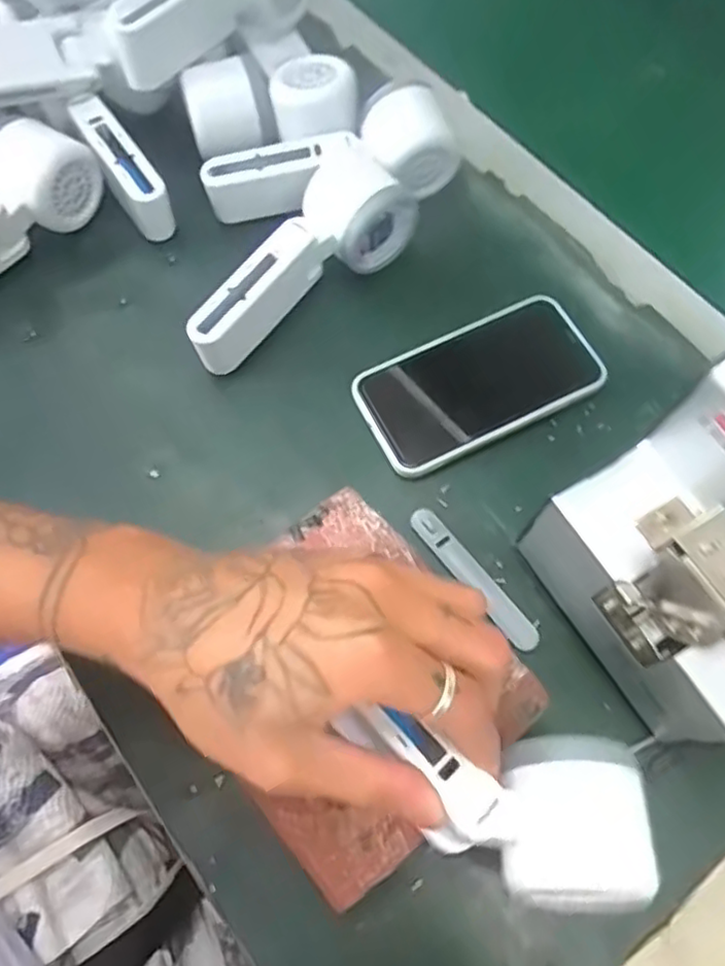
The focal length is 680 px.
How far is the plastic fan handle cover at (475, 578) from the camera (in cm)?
36.9
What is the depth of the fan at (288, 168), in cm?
44.5
